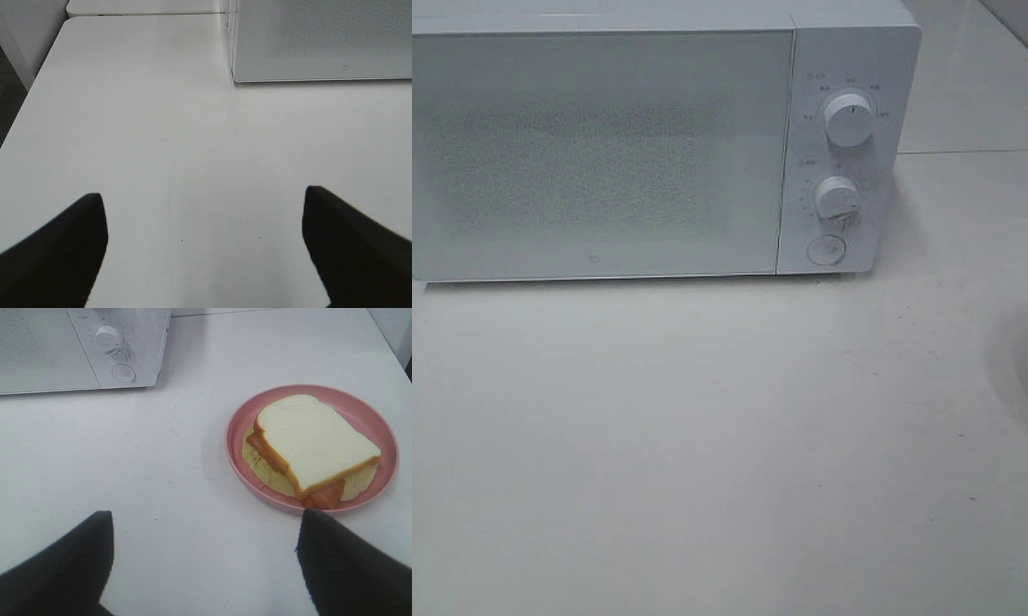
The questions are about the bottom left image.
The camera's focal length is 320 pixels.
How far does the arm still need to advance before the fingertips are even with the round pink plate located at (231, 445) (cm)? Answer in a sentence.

Ignoring sideways offset, the round pink plate located at (231, 445) is ahead of the fingertips along the gripper's axis by 29.5 centimetres.

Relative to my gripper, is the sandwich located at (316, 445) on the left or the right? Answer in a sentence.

To bring the tool in line with the sandwich located at (316, 445), nudge it right.

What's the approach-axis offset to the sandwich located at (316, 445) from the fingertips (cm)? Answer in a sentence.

To be level with the sandwich located at (316, 445), the gripper must still advance 24.8 centimetres.

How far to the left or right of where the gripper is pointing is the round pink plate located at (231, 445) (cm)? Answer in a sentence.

The arm's lateral step to align the jaws with the round pink plate located at (231, 445) is 4.0 centimetres to the right.

